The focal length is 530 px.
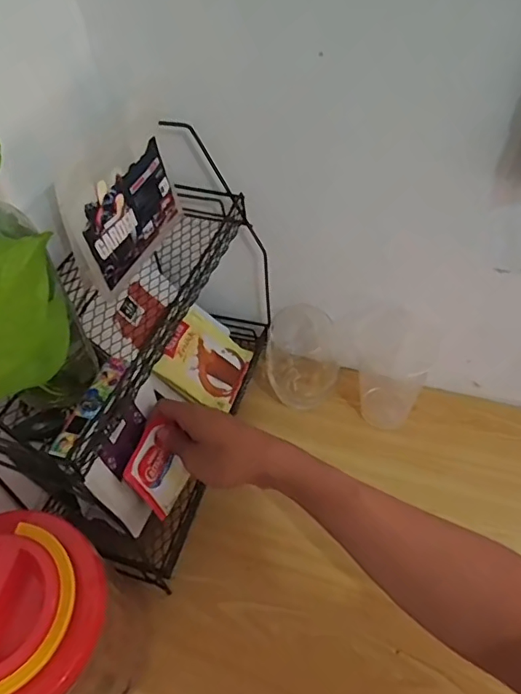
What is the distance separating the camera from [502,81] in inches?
14.64

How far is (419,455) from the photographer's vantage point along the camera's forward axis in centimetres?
59.3

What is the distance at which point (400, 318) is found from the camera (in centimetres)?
56.8

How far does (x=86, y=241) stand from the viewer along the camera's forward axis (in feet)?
1.39

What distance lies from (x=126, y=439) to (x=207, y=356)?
0.15 m

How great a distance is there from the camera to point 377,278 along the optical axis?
53.8 centimetres

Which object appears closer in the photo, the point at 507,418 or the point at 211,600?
the point at 211,600

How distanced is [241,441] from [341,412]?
0.733 ft

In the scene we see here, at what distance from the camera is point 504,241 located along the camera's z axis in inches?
18.32

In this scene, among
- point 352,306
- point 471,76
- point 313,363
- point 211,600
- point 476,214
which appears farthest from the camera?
point 313,363

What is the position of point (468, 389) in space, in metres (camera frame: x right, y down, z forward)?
(0.244, 0.050, 0.618)

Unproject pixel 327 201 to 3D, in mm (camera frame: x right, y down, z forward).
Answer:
(66, -142, 516)

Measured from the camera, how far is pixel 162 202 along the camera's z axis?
19.75 inches

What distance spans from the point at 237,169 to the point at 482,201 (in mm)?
229

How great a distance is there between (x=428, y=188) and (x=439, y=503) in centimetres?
32.9

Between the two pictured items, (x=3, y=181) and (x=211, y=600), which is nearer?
(x=3, y=181)

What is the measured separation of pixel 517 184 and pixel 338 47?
0.603ft

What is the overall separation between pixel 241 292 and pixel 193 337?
0.267ft

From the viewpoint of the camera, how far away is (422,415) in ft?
2.02

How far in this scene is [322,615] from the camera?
49.9cm

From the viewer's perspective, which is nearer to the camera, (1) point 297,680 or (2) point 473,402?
(1) point 297,680

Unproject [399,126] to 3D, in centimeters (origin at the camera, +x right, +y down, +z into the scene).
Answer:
(11.8, -18.6, 44.6)

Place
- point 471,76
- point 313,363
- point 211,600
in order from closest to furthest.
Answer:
point 471,76 < point 211,600 < point 313,363
